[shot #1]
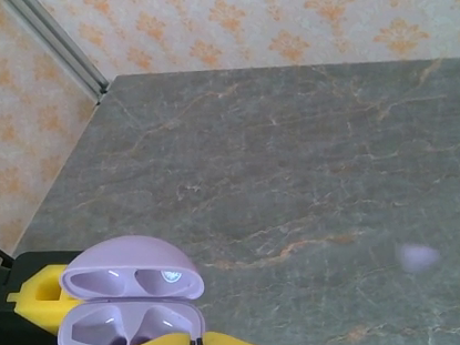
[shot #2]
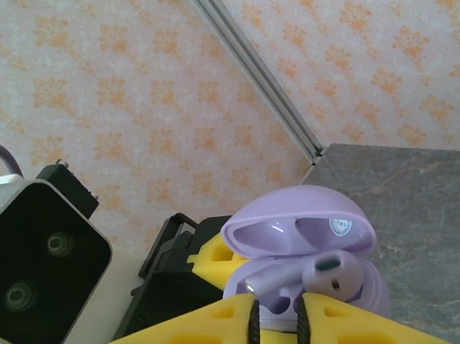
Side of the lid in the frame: right.
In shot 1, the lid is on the left.
